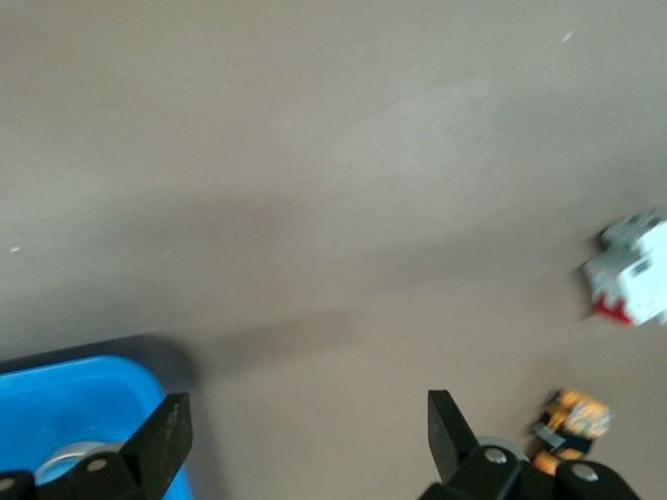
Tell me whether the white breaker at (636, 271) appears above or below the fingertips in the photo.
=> above
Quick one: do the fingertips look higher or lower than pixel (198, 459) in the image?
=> higher
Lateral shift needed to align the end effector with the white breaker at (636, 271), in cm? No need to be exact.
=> right by 22 centimetres
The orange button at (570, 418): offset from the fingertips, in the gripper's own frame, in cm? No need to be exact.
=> right by 19 centimetres, down by 8 centimetres, forward by 13 centimetres
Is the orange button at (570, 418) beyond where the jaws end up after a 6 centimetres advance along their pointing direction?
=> yes
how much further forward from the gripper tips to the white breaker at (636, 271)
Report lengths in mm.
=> around 118 millimetres
